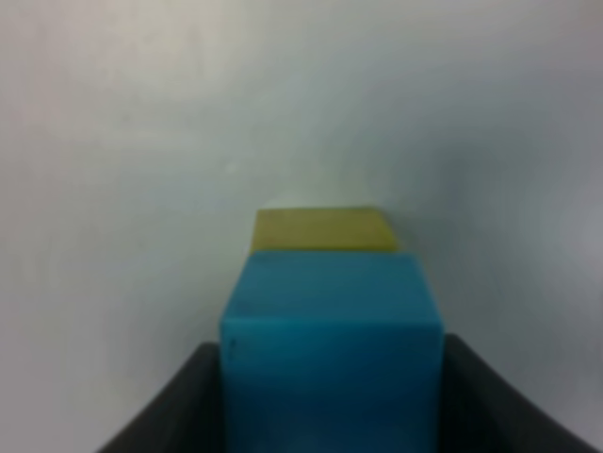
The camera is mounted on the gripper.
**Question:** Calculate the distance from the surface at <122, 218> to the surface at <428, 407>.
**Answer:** approximately 113 millimeters

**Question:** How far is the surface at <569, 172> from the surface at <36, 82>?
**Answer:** approximately 168 millimeters

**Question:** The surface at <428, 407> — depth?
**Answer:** approximately 118 millimeters

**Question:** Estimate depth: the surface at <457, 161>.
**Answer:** approximately 185 millimeters

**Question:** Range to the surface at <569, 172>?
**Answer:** approximately 188 millimeters

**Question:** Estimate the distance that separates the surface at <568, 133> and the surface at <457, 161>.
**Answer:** approximately 36 millimeters

